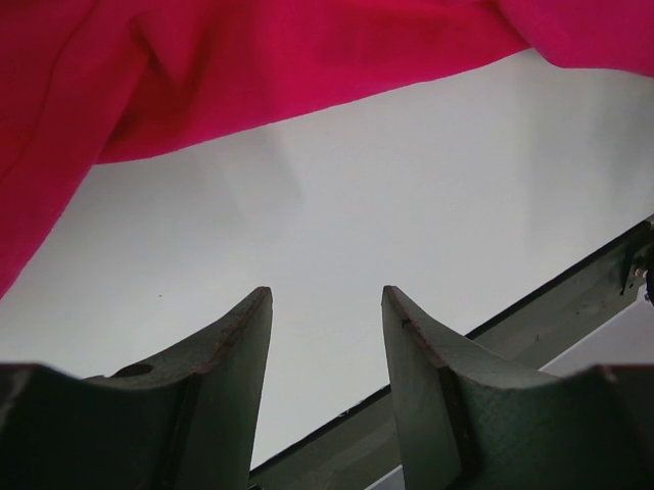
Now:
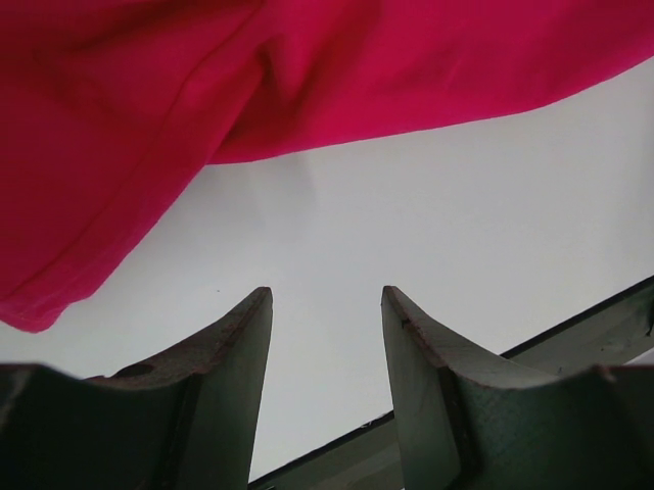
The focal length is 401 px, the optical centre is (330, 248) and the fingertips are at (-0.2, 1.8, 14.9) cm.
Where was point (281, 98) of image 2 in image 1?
[171, 82]
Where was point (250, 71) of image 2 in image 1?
[131, 55]
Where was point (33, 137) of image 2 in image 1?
out of view
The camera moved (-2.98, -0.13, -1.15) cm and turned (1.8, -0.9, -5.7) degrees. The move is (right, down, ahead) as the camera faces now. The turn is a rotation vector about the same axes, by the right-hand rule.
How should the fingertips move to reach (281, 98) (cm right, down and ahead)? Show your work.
Match in image 1: (171, 82)
Lens distortion: small
With the camera's turn undone = (171, 82) rotated by (-1.8, 0.9, 5.7) degrees = (197, 83)
Shift in x = 197 − 281 = -84 px
Pixels from centre = 197 − 330 = -133 px
Depth = (focal length × move right − pixels from centre × move ahead) ÷ shift = (401 × (-2.98) − (-133) × (-1.15)) ÷ (-84) = (-1194.98 − 152.95) ÷ (-84) = -1347.93 ÷ (-84) = 16.0 cm
Right of the camera = (x − centre x) × depth ÷ focal length = (281 − 330) × 16.0 ÷ 401 = -2.0 cm
Down from the camera = (y − centre y) × depth ÷ focal length = (98 − 248) × 16.0 ÷ 401 = -6.0 cm
From the fingertips = (right, down, depth) − fingertips = (-2.0, -6.0, 16.0) − (-0.2, 1.8, 14.9) = (-1.8, -7.8, 1.1) cm
Between the fingers? no
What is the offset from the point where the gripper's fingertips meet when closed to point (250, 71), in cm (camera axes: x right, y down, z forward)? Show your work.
Match in image 1: (131, 55)
Lens distortion: small
With the camera's turn undone = (131, 55) rotated by (-1.8, 0.9, 5.7) degrees = (161, 54)
Shift in x = 161 − 250 = -89 px
Pixels from centre = 161 − 330 = -169 px
Depth = (focal length × move right − pixels from centre × move ahead) ÷ shift = (401 × (-2.98) − (-169) × (-1.15)) ÷ (-89) = (-1194.98 − 194.35) ÷ (-89) = -1389.33 ÷ (-89) = 15.6 cm
Right of the camera = (x − centre x) × depth ÷ focal length = (250 − 330) × 15.6 ÷ 401 = -3.1 cm
Down from the camera = (y − centre y) × depth ÷ focal length = (71 − 248) × 15.6 ÷ 401 = -6.9 cm
From the fingertips = (right, down, depth) − fingertips = (-3.1, -6.9, 15.6) − (-0.2, 1.8, 14.9) = (-2.9, -8.7, 0.7) cm
Between the fingers? no
